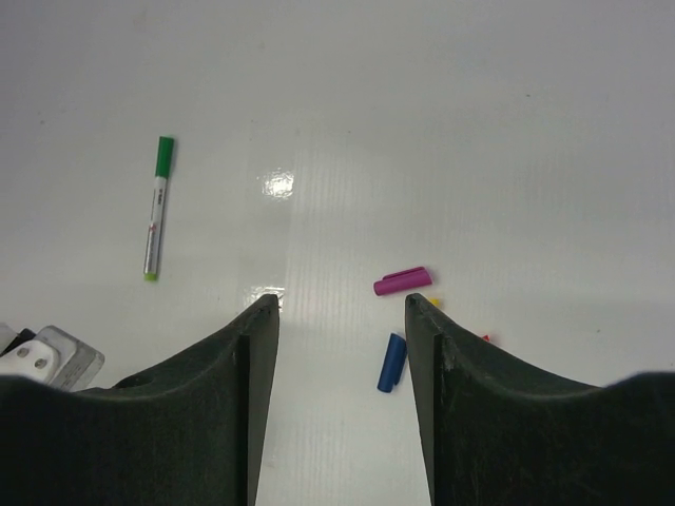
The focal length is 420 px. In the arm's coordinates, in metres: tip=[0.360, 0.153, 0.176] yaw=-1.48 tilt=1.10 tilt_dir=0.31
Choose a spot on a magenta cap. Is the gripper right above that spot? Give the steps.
Magenta cap: pixel (413, 278)
Going straight down, the gripper lands at: (432, 313)
Gap right in the picture ≈ -0.010 m
Gap up in the picture ≈ 0.024 m
Picture right, in the arm's axes = (cos(yaw), sin(yaw)) = (cos(-1.48), sin(-1.48)) = (0.091, -0.996)
Picture up, in the arm's axes = (-sin(yaw), cos(yaw)) = (0.996, 0.091)
Move = gap right * picture right + gap up * picture up = -0.010 * (0.091, -0.996) + 0.024 * (0.996, 0.091) = (0.023, 0.012) m
Goal = tip + move = (0.360, 0.153) + (0.023, 0.012) = (0.383, 0.165) m
Length of the move = sqrt(0.023^2 + 0.012^2) = 0.026 m
Lined up (within 0.02 m)? 0.026 >= 0.02, so no
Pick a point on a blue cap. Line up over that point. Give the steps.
Blue cap: pixel (397, 350)
Going straight down, the gripper lands at: (432, 313)
Gap right in the picture ≈ -0.024 m
Gap up in the picture ≈ -0.026 m
Picture right, in the arm's axes = (cos(yaw), sin(yaw)) = (cos(-1.48), sin(-1.48)) = (0.091, -0.996)
Picture up, in the arm's axes = (-sin(yaw), cos(yaw)) = (0.996, 0.091)
Move = gap right * picture right + gap up * picture up = -0.024 * (0.091, -0.996) + (-0.026) * (0.996, 0.091) = (-0.028, 0.022) m
Goal = tip + move = (0.360, 0.153) + (-0.028, 0.022) = (0.332, 0.175) m
Length of the move = sqrt((-0.028)^2 + 0.022^2) = 0.036 m
Lined up before the move (within 0.02 m)? 0.036 >= 0.02, so no
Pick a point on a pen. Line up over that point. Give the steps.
Pen: pixel (165, 152)
Going straight down, the gripper lands at: (432, 313)
Gap right in the picture ≈ -0.247 m
Gap up in the picture ≈ 0.158 m
Picture right, in the arm's axes = (cos(yaw), sin(yaw)) = (cos(-1.48), sin(-1.48)) = (0.091, -0.996)
Picture up, in the arm's axes = (-sin(yaw), cos(yaw)) = (0.996, 0.091)
Move = gap right * picture right + gap up * picture up = -0.247 * (0.091, -0.996) + 0.158 * (0.996, 0.091) = (0.135, 0.260) m
Goal = tip + move = (0.360, 0.153) + (0.135, 0.260) = (0.495, 0.413) m
Length of the move = sqrt(0.135^2 + 0.260^2) = 0.293 m
Lined up before the move (within 0.02 m)? 0.293 >= 0.02, so no
